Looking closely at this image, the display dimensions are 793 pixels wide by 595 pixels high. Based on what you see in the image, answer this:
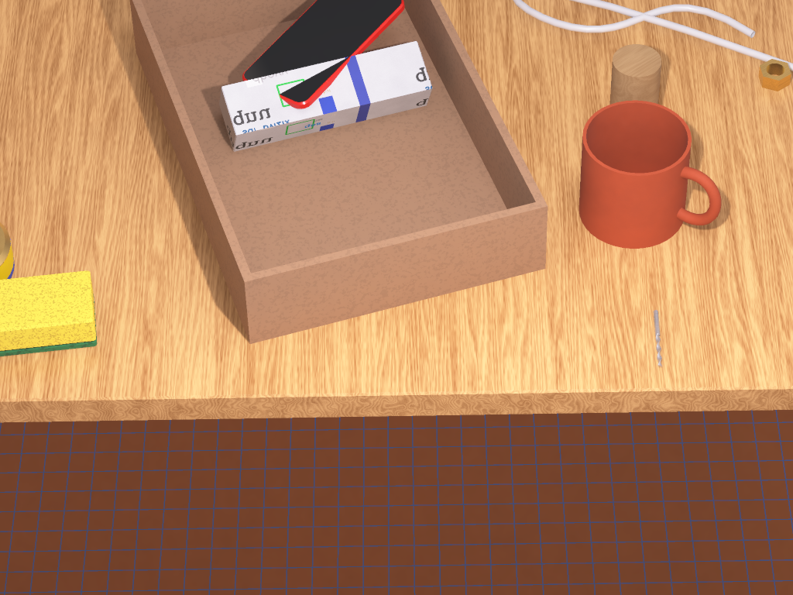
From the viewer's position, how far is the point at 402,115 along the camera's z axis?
2279mm

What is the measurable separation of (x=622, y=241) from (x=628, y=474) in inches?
39.28

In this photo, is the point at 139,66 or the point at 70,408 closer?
the point at 70,408

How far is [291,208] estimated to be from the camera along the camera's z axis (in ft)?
7.222

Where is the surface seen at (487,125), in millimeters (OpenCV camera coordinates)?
(78, -148, 2191)

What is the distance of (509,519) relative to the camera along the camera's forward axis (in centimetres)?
307.5

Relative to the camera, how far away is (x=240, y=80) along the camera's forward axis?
91.07 inches

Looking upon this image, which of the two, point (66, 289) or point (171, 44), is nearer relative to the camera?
point (66, 289)

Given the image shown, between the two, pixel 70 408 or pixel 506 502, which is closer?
pixel 70 408

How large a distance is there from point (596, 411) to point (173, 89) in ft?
1.527

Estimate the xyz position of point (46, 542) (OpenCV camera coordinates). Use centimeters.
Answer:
(-42.2, 29.5, 306.4)

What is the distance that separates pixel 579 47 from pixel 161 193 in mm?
416

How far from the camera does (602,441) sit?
3155 millimetres

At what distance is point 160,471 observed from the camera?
3.135m

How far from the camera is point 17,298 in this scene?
6.872 ft

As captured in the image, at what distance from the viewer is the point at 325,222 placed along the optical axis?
7.182 feet

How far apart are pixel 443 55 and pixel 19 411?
510mm
